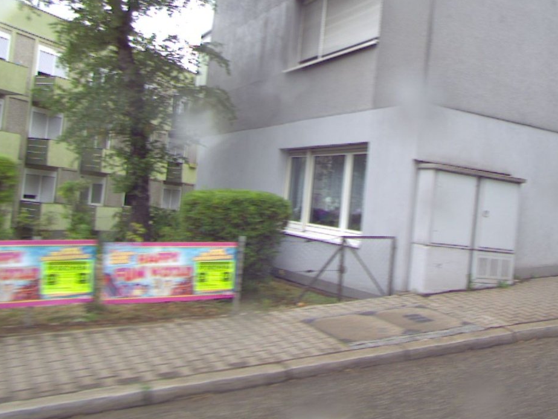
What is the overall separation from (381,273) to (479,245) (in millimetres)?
1329

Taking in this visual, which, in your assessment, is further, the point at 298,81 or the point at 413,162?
the point at 298,81

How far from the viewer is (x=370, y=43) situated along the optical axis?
331 inches

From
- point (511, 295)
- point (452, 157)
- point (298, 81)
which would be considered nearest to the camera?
point (511, 295)

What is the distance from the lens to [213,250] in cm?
654

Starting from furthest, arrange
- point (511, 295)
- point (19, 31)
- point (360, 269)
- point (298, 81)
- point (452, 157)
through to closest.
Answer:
point (19, 31)
point (298, 81)
point (360, 269)
point (452, 157)
point (511, 295)

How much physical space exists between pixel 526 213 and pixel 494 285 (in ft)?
4.26

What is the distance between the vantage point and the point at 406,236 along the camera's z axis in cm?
754

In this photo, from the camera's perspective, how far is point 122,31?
441 inches

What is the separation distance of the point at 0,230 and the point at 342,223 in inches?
186

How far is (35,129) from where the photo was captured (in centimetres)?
2801

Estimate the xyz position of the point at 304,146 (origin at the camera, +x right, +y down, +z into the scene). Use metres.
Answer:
(0.46, -1.07, 10.39)

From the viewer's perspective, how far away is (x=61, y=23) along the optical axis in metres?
10.1

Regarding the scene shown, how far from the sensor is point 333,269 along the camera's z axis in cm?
891

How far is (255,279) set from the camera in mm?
8018

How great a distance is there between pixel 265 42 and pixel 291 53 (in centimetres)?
106

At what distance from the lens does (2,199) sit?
23.3 feet

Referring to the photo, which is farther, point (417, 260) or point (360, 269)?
point (360, 269)

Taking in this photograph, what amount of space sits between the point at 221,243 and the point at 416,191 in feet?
8.47

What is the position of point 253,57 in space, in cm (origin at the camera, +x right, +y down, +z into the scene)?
(-50, -305, 1235)

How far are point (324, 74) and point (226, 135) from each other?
437 cm

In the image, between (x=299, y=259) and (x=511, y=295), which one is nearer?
(x=511, y=295)

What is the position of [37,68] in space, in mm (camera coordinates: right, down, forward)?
(-10967, -6180, 27608)
